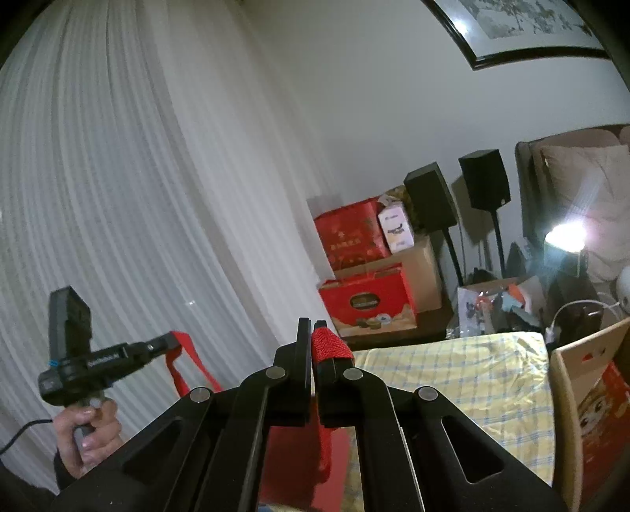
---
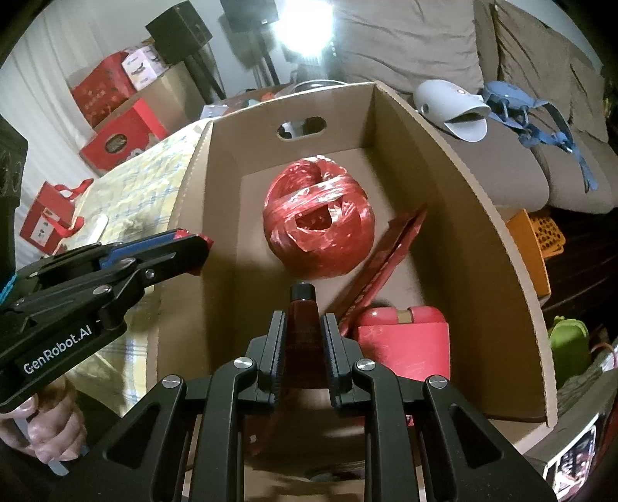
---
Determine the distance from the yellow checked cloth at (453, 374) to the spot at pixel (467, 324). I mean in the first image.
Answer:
34.8 cm
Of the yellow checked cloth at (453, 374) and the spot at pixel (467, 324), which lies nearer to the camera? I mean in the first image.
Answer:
the yellow checked cloth at (453, 374)
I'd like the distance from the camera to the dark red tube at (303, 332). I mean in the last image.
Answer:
11.5 cm
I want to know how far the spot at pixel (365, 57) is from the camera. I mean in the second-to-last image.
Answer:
87.1 cm
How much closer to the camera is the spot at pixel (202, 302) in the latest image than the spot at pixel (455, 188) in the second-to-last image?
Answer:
77.5 cm
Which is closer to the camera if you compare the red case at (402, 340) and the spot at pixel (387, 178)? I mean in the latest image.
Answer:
the red case at (402, 340)
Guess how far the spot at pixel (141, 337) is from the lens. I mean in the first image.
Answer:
49.7 cm
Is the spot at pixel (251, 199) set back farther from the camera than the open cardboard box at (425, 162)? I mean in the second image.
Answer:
yep
